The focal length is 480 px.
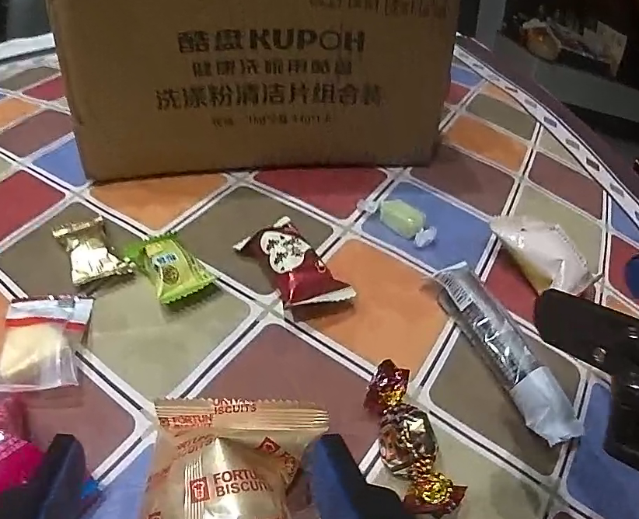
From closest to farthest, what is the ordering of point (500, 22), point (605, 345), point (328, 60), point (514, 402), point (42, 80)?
point (605, 345) → point (514, 402) → point (328, 60) → point (42, 80) → point (500, 22)

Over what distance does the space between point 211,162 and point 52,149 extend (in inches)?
5.30

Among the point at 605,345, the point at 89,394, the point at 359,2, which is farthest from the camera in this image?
the point at 359,2

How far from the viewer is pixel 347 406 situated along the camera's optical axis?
18.5cm

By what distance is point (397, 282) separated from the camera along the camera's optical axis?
0.241 metres

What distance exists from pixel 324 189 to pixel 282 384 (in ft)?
0.465

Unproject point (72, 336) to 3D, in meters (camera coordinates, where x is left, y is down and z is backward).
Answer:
(0.104, 0.032, -0.182)

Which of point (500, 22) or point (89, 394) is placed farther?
point (500, 22)

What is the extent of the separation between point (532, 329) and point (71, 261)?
236mm

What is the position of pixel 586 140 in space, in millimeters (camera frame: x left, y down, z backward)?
(-280, -127, -427)

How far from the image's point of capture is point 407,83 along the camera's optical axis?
27.7 centimetres

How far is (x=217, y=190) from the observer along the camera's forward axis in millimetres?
282

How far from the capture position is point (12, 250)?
0.229 meters

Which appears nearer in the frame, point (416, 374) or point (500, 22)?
point (416, 374)

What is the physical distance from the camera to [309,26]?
0.240m

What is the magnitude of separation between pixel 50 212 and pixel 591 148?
0.471 meters

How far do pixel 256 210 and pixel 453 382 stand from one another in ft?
0.471

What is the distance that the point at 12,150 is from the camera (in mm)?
312

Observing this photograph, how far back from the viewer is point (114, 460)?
15.3cm

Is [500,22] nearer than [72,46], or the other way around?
[72,46]

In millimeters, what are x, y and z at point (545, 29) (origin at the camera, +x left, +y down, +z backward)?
(-1162, -1121, -1958)

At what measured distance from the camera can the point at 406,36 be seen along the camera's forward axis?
25.5 centimetres

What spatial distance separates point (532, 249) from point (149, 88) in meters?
0.224
